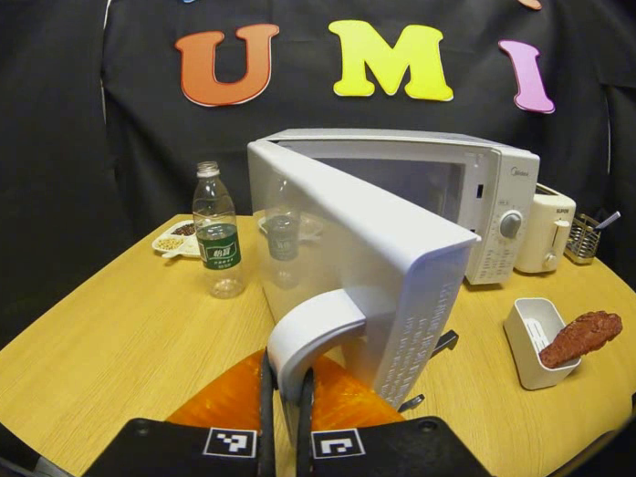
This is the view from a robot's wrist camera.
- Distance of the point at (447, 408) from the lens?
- From the viewpoint of this photo, the point at (447, 408) is 22.5 centimetres away.
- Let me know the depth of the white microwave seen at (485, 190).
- The picture puts the white microwave seen at (485, 190) at a depth of 35.5 centimetres.
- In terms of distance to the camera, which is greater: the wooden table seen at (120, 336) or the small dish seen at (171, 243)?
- Of the wooden table seen at (120, 336) and the small dish seen at (171, 243), the more distant from the viewpoint is the small dish.
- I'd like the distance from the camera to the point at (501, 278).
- The z-distance from the camera to the point at (501, 278) is 40.4 centimetres.
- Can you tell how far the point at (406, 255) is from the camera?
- Seen from the camera, the point at (406, 255) lies at a depth of 8.8 centimetres.
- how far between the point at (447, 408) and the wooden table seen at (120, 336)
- The actual distance between the point at (447, 408) and the wooden table seen at (120, 336) is close to 39.5 centimetres.
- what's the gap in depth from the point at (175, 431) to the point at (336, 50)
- How much farther the point at (336, 50) is than the point at (175, 431) from the camera: 57.4 centimetres.
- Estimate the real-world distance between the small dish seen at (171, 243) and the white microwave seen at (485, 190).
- The real-world distance between the small dish seen at (171, 243) and the white microwave seen at (485, 190) is approximately 56.8 centimetres.
